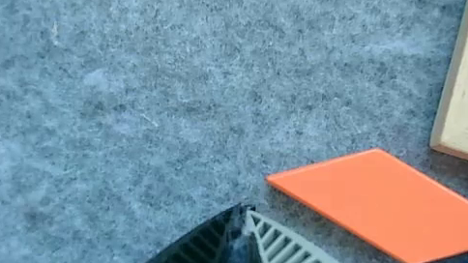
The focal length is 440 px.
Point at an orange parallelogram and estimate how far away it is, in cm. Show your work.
Position in the image: (367, 191)
Edges: (371, 244), (415, 169)
Size in the image = √((415 - 371)² + (244 - 169)²) = 87 px
Actual size ≈ 2.5 cm
Distance from the camera = focal length · actual size / size in the image = 440 · 2.5 / 87 = 12.6 cm
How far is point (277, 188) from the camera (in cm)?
12.5
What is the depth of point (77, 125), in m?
0.133
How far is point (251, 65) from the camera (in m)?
0.135
